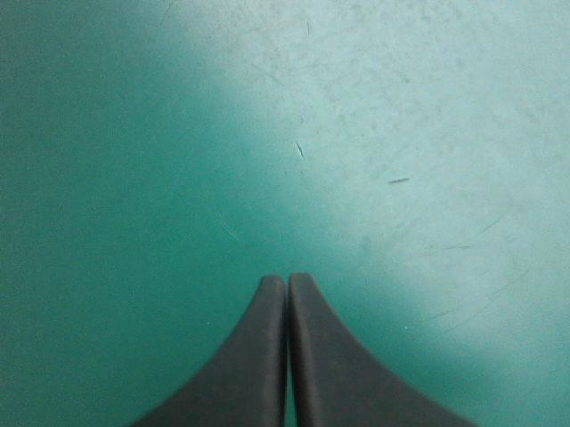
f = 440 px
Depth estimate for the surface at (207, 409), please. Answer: Approximately 6.2cm
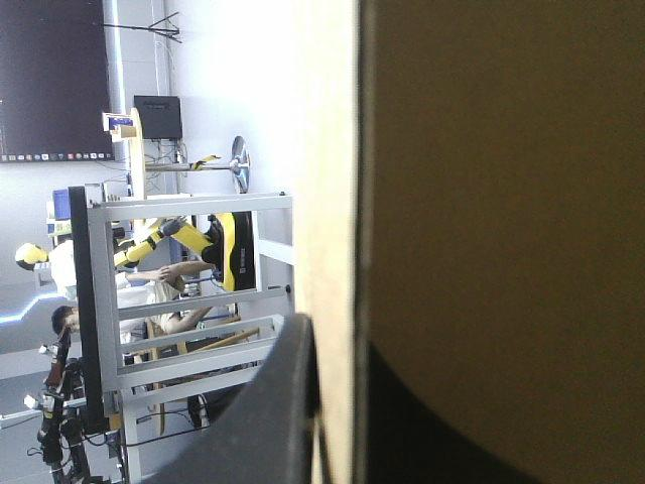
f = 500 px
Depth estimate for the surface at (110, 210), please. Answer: Approximately 122.9cm
